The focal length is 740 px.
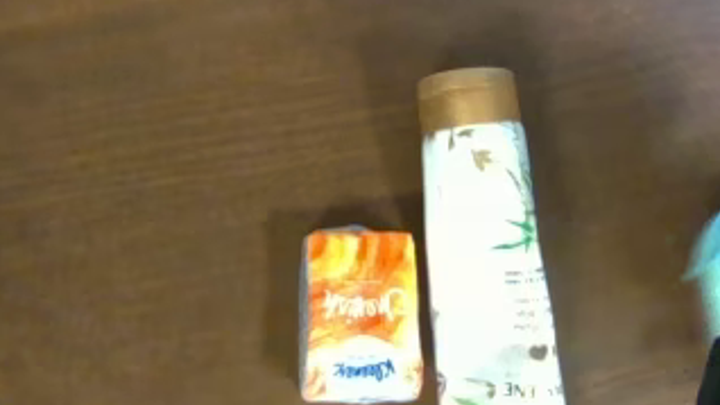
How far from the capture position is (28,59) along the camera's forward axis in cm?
38.4

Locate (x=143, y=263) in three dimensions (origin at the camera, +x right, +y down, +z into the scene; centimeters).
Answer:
(-10.8, 3.0, 37.0)

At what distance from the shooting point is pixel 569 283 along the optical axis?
377 millimetres

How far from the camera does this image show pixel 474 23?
396 mm

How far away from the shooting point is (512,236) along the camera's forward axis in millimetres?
334

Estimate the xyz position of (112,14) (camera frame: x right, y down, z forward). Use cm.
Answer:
(-13.5, -10.2, 38.9)

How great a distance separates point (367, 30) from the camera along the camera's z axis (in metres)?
0.393

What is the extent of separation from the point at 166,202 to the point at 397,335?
13.4cm

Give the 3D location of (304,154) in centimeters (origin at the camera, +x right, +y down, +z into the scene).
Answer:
(-2.9, -2.5, 38.2)

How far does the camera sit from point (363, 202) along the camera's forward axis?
37.9 cm

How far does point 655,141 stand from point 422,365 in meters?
0.172

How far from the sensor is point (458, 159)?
0.340 metres

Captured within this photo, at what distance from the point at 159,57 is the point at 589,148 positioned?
23.3 centimetres

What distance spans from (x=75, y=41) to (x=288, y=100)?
0.120 metres

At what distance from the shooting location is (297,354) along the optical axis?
0.367 metres

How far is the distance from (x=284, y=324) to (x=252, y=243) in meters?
0.043

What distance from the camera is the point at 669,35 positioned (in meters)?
0.400

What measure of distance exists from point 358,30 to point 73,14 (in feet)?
0.512
